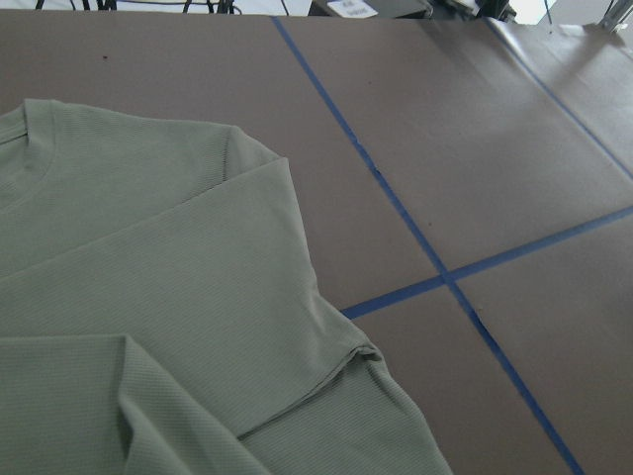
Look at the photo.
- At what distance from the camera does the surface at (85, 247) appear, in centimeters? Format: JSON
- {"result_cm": 32.1}
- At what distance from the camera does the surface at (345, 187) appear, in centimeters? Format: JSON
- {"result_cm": 44.4}
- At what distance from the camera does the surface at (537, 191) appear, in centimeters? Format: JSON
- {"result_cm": 53.9}
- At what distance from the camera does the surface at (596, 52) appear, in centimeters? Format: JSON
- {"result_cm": 86.8}
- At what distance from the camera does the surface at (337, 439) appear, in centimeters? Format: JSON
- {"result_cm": 29.9}
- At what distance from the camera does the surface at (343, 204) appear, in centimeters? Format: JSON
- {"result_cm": 43.0}
